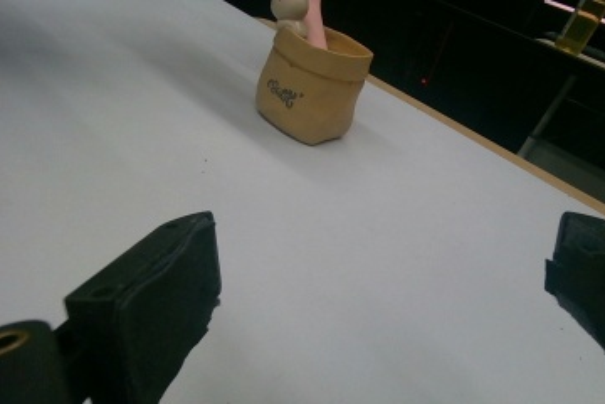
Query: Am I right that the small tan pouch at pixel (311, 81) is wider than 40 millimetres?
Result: Yep
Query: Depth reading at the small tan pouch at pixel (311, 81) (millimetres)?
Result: Around 269 millimetres
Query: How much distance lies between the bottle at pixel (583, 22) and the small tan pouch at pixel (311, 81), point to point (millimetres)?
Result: Around 1134 millimetres
